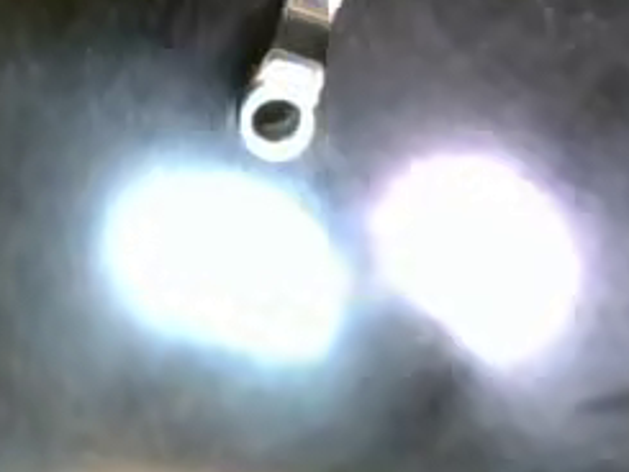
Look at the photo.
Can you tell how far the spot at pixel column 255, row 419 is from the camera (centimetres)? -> 26 cm
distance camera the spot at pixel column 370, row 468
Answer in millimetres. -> 264 mm
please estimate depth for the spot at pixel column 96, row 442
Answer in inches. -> 10 in
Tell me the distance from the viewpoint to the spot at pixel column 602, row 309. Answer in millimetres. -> 257 mm
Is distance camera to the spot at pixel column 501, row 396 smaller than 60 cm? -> Yes
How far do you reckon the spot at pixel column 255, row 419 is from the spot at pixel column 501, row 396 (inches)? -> 3 in
